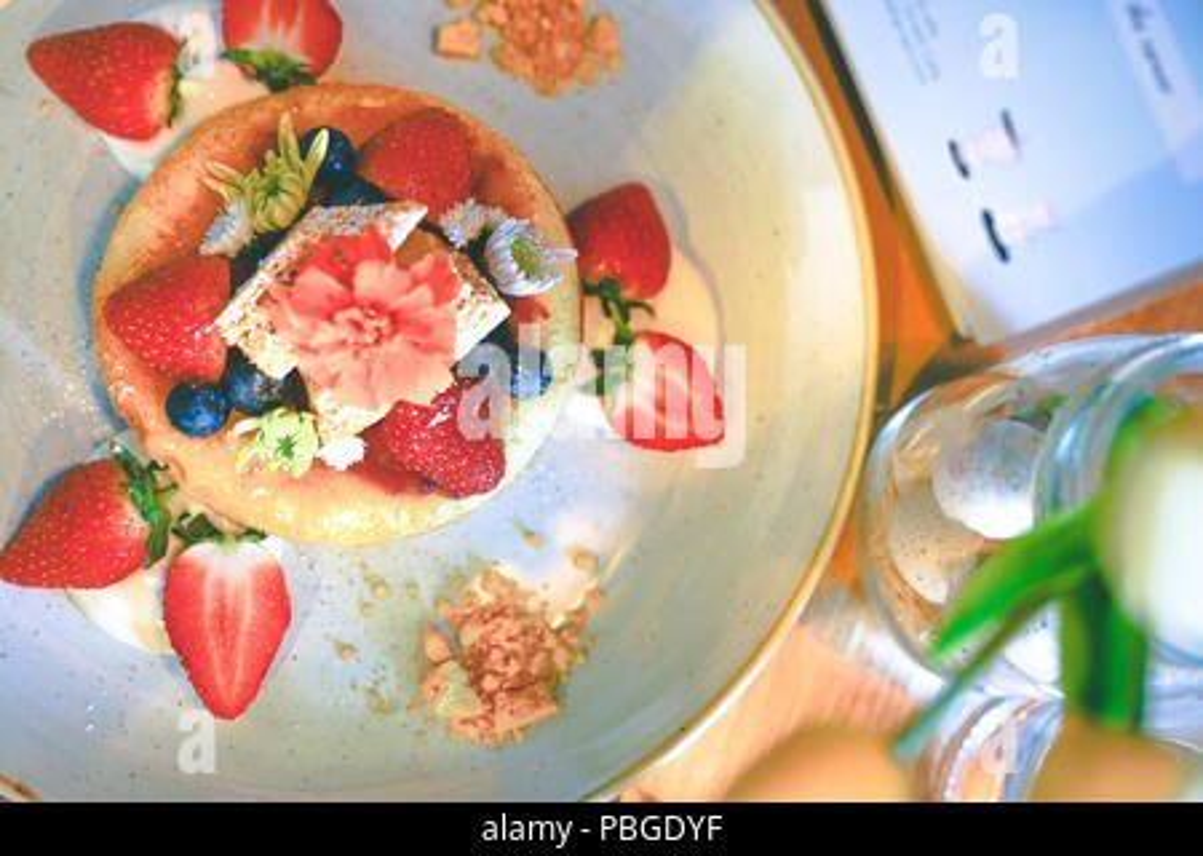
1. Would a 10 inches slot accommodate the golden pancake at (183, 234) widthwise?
Yep.
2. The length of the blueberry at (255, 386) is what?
0.7 inches.
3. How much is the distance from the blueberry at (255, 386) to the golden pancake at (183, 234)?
1.8 inches.
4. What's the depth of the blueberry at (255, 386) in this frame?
11.6 inches.
